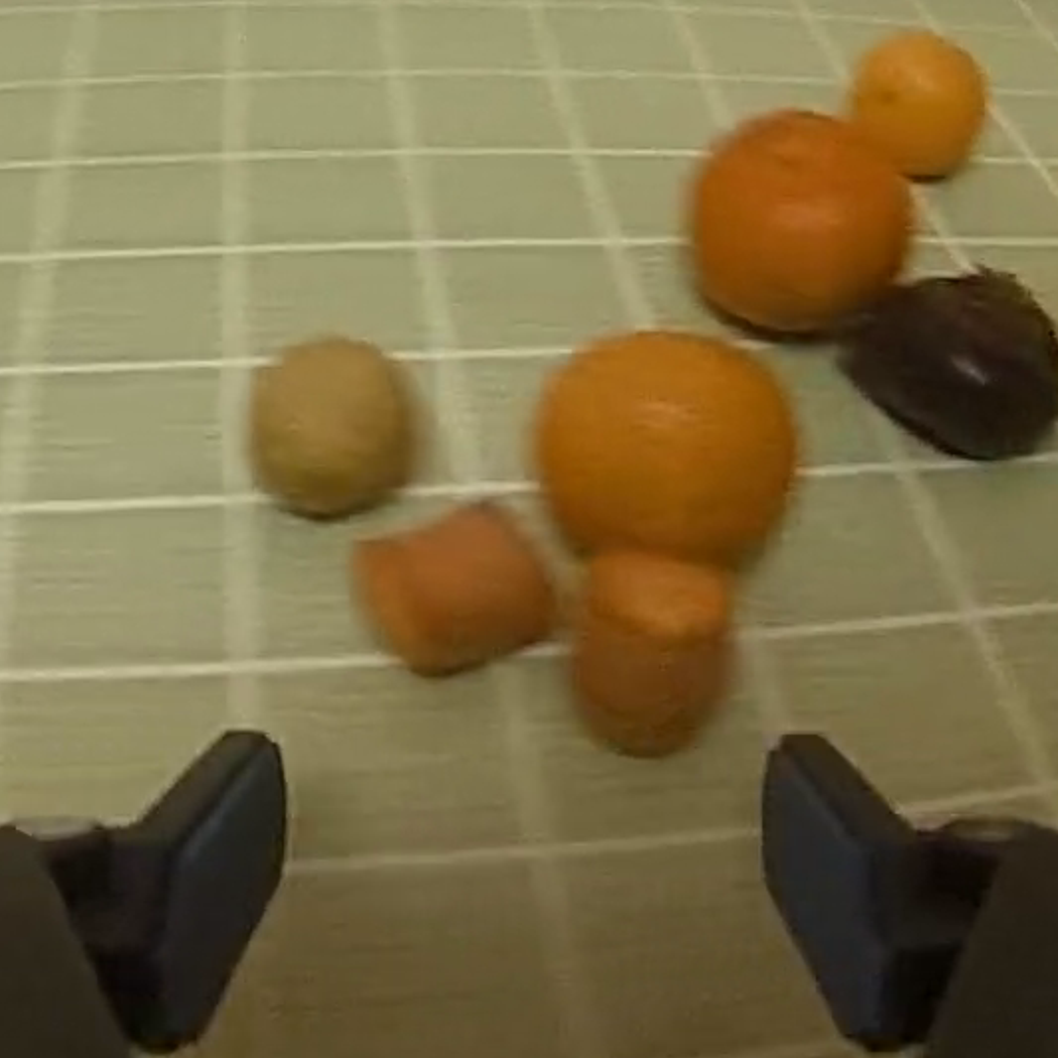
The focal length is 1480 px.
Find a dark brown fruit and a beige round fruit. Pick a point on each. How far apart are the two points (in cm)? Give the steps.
Dark brown fruit: pixel (955, 364), depth ≈ 24.6 cm
Beige round fruit: pixel (330, 423), depth ≈ 21.9 cm
Gap in the image plane ≈ 10.3 cm
Depth gap = 24.6 − 21.9 = 2.7 cm
Total distance = √(gap in the image plane² + depth gap²) = √(10.3² + 2.7²) = 10.6 cm
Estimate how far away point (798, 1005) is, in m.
0.173
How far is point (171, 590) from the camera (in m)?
0.215
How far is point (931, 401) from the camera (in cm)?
24.9
